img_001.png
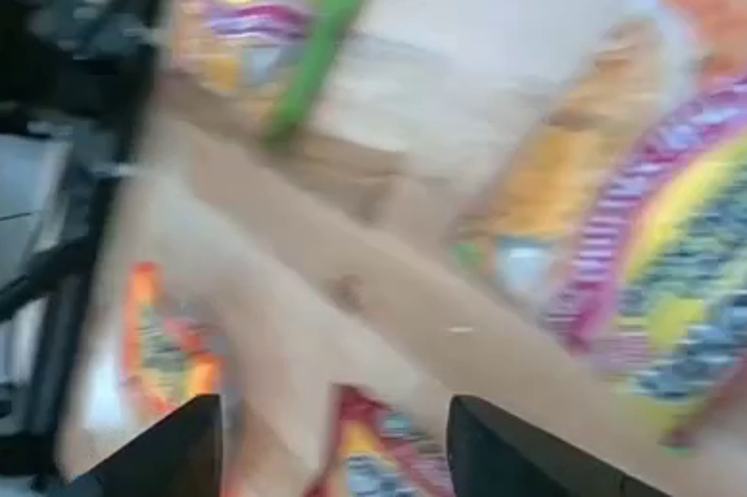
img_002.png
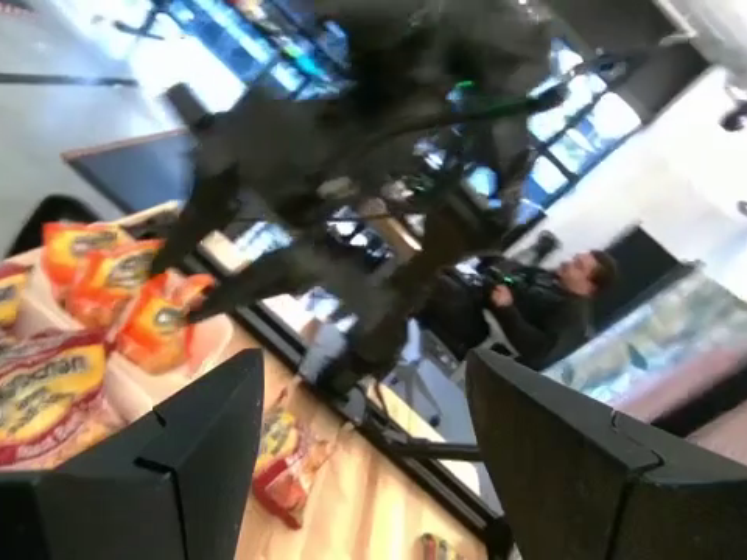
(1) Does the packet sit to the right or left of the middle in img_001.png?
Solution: Right
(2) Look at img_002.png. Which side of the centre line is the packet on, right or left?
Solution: Left
